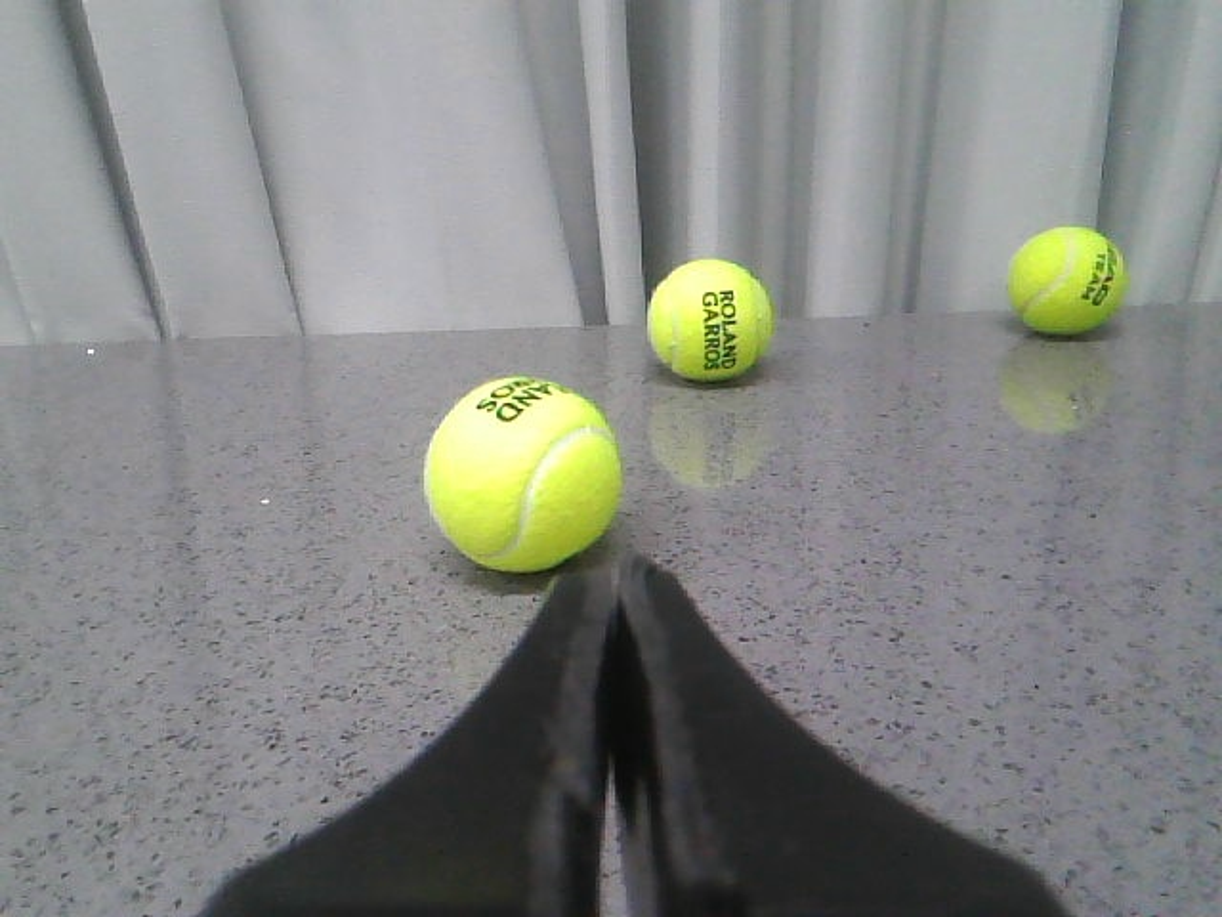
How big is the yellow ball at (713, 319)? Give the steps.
Actual span ≈ 6.7 cm
Opposite edges: (648, 319), (772, 319)
Span in pixels = 772 − 648 = 124 px
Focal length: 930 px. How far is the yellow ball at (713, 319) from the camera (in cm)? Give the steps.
Depth = focal length × actual span / span in pixels = 930 × 6.7 / 124 = 50.2 cm
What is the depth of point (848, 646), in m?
0.286
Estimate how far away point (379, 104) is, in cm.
61.0
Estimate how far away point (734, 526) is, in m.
0.364
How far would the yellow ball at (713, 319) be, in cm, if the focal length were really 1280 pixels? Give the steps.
Depth = focal length × actual span / span in pixels = 1280 × 6.7 / 124 = 69.2 cm
